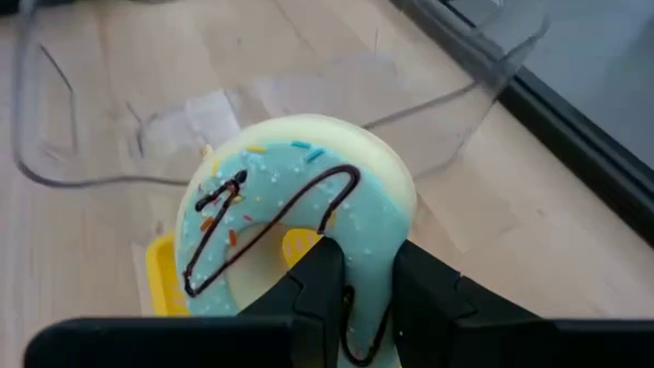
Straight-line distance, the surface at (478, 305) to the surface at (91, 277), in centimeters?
approx. 23.1 centimeters
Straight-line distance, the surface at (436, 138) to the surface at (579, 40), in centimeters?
approx. 179.0 centimeters
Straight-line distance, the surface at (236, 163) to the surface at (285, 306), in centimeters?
approx. 4.1 centimeters
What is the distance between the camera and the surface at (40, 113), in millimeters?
approx. 295 millimeters
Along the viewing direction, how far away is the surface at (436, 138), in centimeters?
approx. 27.3 centimeters
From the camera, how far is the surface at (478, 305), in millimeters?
approx. 62 millimeters
